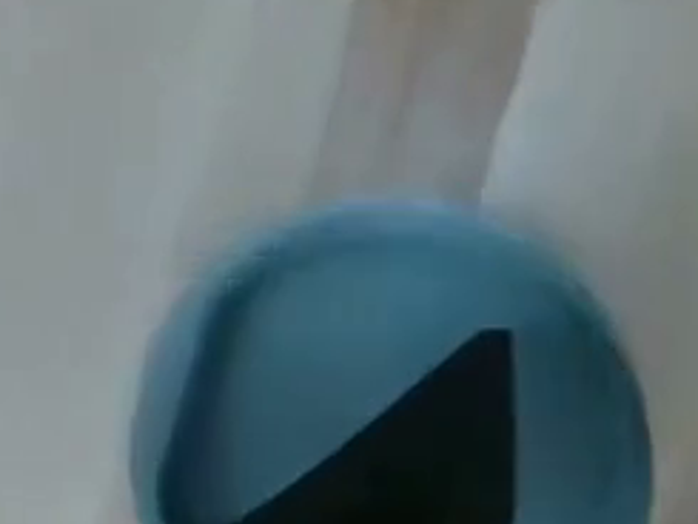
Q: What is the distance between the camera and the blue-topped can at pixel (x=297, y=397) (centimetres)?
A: 13.4 cm
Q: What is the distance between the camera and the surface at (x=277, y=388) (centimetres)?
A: 13.5 cm
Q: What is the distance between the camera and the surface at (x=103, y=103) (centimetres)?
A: 15.6 cm
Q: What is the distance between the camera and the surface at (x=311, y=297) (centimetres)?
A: 13.4 cm
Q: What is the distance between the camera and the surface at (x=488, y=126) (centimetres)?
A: 14.2 cm
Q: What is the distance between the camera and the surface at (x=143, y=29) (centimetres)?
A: 15.4 cm
